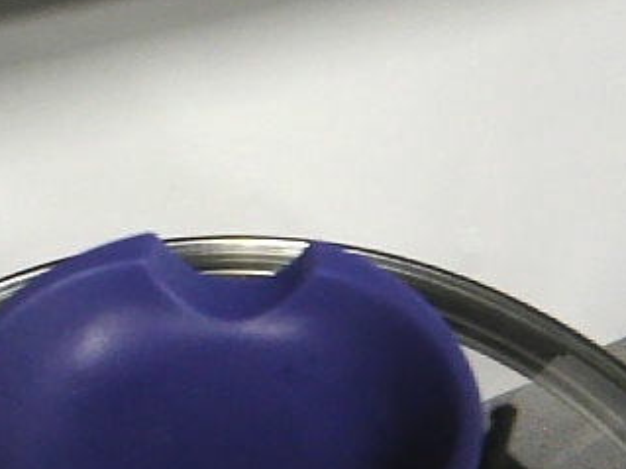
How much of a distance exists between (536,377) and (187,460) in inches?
3.53

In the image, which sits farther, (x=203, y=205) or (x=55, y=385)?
(x=203, y=205)

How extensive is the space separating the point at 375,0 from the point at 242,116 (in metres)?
0.078

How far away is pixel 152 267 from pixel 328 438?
1.12 inches

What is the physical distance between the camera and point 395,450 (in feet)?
0.341

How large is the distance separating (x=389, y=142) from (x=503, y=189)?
8.4cm

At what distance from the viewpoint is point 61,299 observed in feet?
0.361

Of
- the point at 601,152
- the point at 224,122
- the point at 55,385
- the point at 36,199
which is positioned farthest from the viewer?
the point at 601,152

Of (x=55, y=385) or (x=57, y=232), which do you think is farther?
(x=57, y=232)

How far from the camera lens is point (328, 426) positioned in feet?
0.350

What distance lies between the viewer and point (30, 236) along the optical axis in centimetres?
38.5

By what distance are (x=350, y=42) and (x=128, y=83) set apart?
0.346ft

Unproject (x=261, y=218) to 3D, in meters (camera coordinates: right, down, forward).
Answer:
(-0.023, -0.007, 0.445)

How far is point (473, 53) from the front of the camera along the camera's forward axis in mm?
470

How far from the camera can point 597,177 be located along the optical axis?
0.552 m

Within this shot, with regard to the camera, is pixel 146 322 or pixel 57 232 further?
pixel 57 232

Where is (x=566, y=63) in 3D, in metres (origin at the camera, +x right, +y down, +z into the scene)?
(0.126, -0.086, 0.503)

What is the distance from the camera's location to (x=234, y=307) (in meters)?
0.114

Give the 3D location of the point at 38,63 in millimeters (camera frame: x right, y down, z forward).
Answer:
(-104, -65, 357)

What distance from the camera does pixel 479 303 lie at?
178mm

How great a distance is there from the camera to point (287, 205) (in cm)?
44.9

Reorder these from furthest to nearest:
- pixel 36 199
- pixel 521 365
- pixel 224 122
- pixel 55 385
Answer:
pixel 224 122, pixel 36 199, pixel 521 365, pixel 55 385

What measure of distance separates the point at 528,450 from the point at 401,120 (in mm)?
164
